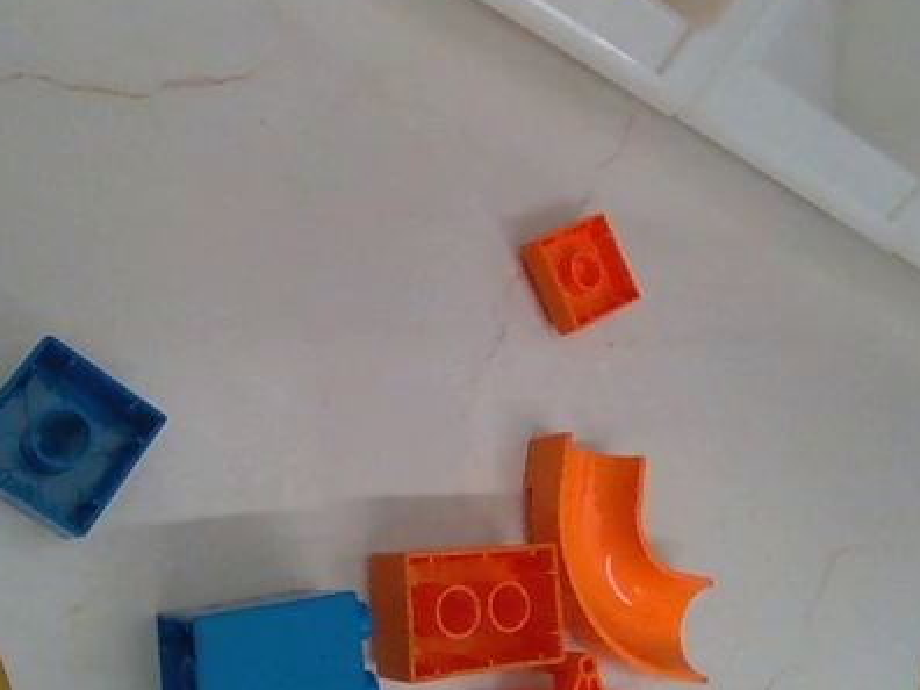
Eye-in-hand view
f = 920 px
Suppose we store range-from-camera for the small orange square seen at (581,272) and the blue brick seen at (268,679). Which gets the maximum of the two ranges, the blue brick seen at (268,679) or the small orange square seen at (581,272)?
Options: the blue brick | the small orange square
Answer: the small orange square
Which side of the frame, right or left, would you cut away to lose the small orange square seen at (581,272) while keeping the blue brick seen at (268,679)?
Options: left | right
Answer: right
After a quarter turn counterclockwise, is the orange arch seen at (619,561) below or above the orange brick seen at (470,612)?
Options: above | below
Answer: above
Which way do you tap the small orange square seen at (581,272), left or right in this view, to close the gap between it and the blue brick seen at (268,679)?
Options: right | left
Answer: left
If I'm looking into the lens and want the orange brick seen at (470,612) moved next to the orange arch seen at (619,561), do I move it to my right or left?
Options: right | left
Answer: left
